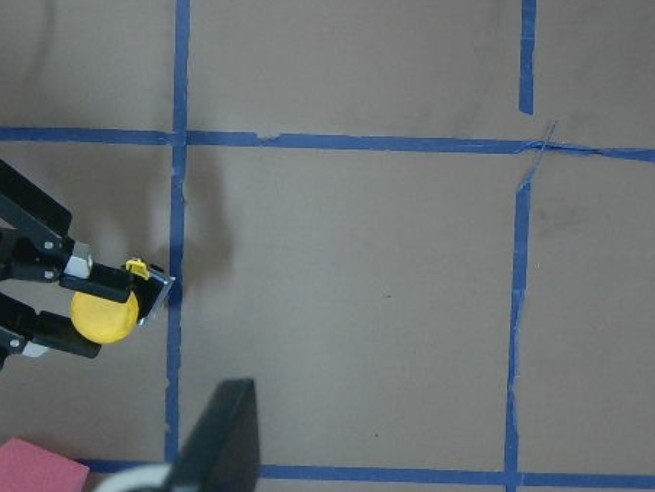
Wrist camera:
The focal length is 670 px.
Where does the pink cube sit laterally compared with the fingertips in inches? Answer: 11.0 inches left
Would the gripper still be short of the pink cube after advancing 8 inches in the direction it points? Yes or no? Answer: Yes
